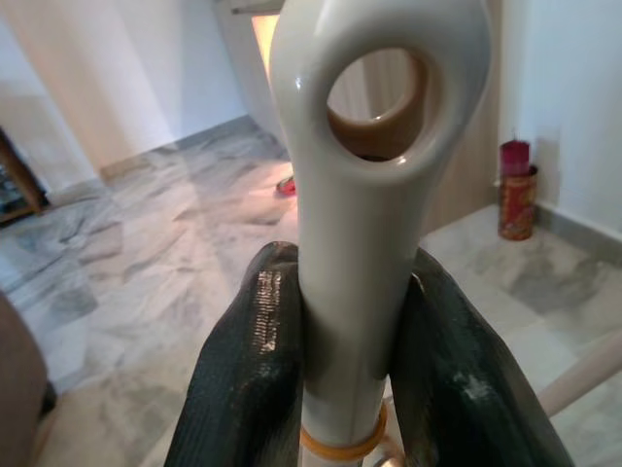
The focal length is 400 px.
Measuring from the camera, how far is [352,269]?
0.209 feet

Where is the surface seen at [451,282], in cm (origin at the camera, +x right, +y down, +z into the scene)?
(2.6, 1.0, 7.7)

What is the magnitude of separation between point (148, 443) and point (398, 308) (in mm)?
1077

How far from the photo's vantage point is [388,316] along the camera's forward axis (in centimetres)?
7.2

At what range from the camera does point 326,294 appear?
0.223 ft

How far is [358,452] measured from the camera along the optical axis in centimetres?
9.7

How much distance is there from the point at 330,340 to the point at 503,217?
1249 mm

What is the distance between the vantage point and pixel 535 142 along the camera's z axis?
3.723 feet

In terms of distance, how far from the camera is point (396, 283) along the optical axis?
68 mm

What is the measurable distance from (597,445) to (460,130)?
40.82 inches

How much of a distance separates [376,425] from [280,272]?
5.1 centimetres

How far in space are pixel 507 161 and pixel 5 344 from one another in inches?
52.25

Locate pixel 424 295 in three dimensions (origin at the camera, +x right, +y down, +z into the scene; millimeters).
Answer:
(19, 11, 72)

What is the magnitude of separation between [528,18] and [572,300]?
0.717 m

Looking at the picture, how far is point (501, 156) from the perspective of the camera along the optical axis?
1.106 metres

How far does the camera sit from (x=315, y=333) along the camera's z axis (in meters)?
0.072

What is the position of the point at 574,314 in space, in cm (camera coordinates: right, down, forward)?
(62.4, 20.1, 95.9)

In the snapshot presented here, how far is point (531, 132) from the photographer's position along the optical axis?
44.70 inches
